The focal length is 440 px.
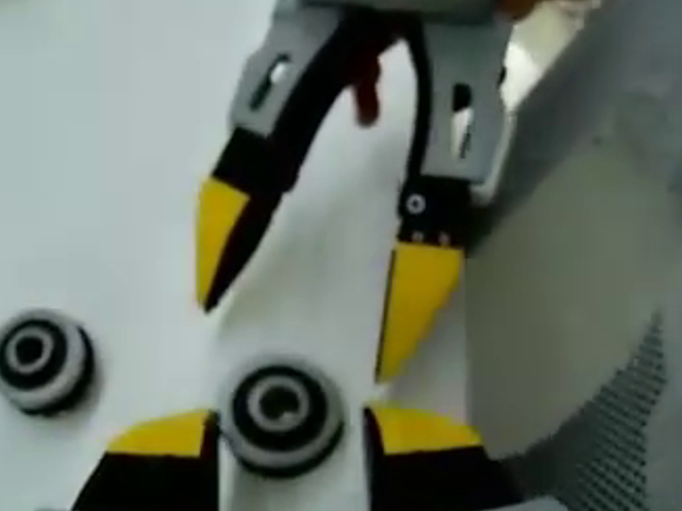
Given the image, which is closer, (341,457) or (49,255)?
(341,457)

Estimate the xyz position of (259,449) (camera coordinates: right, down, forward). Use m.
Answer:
(-0.024, 0.063, 0.131)

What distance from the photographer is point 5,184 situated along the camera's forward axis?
0.205 metres

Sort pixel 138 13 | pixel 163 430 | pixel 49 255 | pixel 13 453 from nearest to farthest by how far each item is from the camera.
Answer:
1. pixel 163 430
2. pixel 13 453
3. pixel 49 255
4. pixel 138 13

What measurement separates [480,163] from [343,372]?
0.306 ft

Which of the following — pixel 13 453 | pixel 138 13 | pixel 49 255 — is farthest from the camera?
pixel 138 13

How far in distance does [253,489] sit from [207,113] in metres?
0.227

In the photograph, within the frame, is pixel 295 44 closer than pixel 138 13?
Yes

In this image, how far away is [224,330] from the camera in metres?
0.175

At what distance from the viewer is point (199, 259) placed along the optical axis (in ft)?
0.520

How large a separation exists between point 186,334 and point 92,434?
0.057 metres

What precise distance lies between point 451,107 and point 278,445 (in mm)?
123

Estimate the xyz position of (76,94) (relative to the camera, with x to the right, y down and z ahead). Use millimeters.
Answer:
(-196, -117, 271)

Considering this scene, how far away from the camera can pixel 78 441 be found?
133mm

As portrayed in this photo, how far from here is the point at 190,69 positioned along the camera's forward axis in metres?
0.306

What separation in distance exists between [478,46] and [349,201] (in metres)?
0.114

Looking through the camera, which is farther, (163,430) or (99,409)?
(99,409)

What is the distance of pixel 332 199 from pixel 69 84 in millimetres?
233

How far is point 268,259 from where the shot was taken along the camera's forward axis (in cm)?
20.1

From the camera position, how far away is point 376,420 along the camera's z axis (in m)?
0.104

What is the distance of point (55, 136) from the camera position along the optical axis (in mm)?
237

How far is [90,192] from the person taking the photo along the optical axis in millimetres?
211

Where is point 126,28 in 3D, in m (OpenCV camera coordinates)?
(-0.207, -0.221, 0.355)
